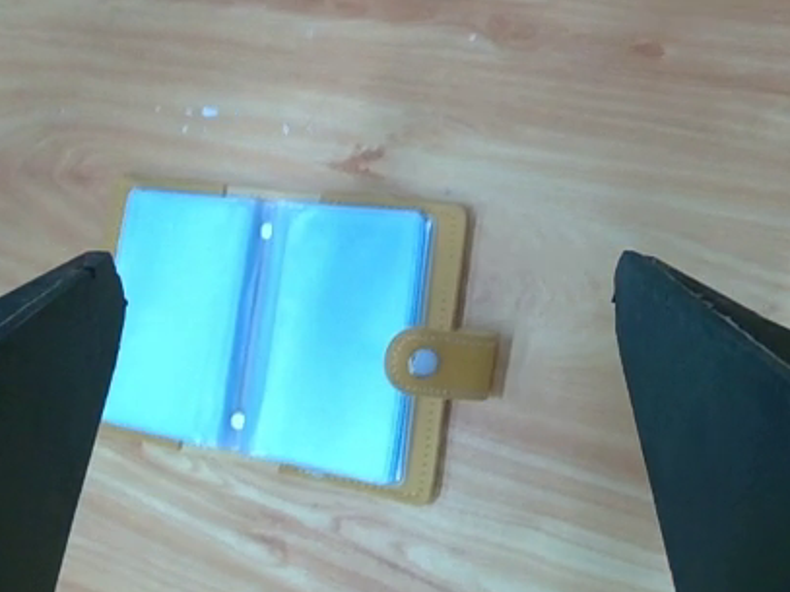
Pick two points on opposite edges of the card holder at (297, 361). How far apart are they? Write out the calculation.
Real size ≈ 10.0 cm
Opposite edges: (291, 472), (310, 197)
Size in pixels = √((310 − 291)² + (472 − 197)²) = 276 px
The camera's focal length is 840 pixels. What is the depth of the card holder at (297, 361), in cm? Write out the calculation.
Distance = focal length × real size ÷ size in pixels = 840 × 10.0 ÷ 276 = 30.4 cm
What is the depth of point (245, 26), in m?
0.352
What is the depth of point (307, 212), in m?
0.316
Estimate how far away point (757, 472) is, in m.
0.094
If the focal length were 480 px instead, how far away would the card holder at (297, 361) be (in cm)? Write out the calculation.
Distance = focal length × real size ÷ size in pixels = 480 × 10.0 ÷ 276 = 17.4 cm
